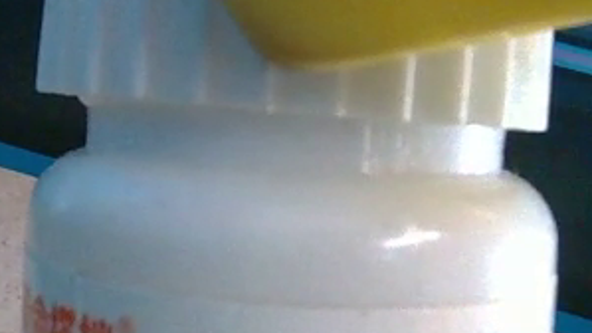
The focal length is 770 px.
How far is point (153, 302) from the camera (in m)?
0.046
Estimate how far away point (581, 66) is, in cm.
61.0
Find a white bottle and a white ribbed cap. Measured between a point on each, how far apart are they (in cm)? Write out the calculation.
White bottle: pixel (288, 304), depth ≈ 4.5 cm
White ribbed cap: pixel (135, 28), depth ≈ 5.1 cm
Difference across the image ≈ 1.9 cm
Depth difference = 5.1 − 4.5 = 0.6 cm
Distance = √(difference across the image² + depth difference²) = √(1.9² + 0.6²) = 2.0 cm
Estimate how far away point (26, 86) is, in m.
0.730
